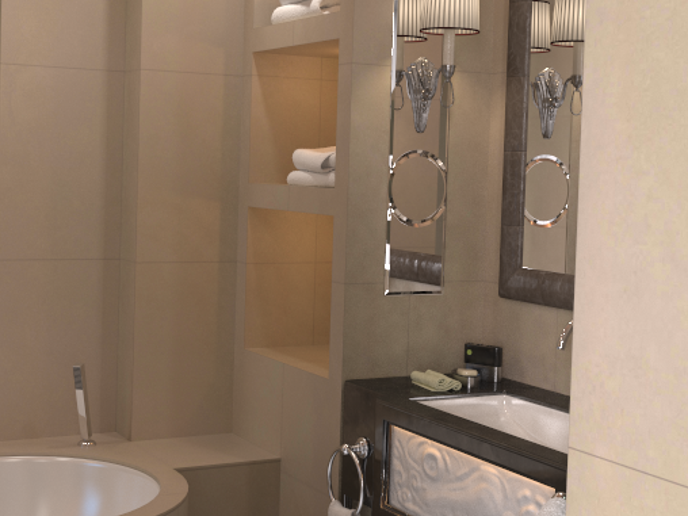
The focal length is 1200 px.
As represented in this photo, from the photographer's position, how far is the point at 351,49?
3456mm

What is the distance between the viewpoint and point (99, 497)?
377 cm

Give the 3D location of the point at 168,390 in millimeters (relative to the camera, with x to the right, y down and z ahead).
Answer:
(-595, 449, 4077)

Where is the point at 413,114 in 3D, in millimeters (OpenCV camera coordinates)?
(207, -427, 3565)

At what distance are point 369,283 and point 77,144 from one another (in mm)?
1163

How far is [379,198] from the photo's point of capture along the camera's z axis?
139 inches

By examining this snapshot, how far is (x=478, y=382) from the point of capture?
3.48 meters

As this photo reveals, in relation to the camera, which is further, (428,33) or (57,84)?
(57,84)

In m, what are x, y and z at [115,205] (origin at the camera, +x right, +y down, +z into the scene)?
(-0.78, -0.18, 4.08)

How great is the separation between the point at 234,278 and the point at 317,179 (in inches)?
24.4

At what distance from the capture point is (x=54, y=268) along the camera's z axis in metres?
4.00

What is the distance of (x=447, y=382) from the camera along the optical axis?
3.41 metres

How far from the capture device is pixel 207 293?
13.5 ft

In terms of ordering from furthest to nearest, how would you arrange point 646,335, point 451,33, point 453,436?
point 451,33
point 453,436
point 646,335

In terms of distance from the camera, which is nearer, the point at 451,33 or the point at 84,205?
the point at 451,33

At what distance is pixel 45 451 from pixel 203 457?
507 millimetres

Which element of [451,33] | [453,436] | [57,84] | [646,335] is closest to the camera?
[646,335]

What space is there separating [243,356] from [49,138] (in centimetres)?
98

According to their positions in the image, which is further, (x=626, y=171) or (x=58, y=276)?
(x=58, y=276)

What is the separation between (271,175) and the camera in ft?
13.5

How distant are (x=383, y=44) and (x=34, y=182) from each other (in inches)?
50.3

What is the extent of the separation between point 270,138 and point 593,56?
2.81 m

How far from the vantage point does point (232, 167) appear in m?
4.12
